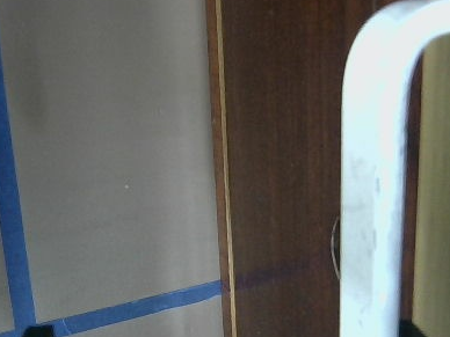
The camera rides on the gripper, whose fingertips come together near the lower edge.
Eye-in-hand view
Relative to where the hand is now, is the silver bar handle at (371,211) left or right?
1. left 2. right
2.
